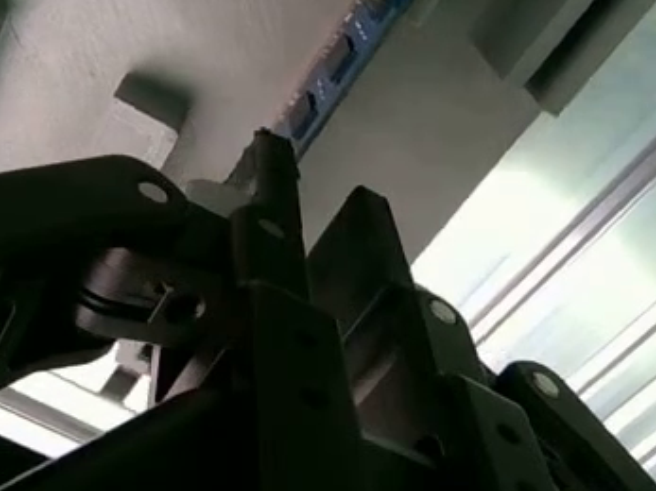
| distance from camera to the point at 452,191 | 19.7 cm |
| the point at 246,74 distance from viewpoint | 17.6 cm |
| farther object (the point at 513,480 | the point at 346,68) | the point at 346,68 |
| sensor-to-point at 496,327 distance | 22.6 cm |
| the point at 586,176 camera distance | 20.2 cm |
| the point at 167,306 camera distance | 10.9 cm |
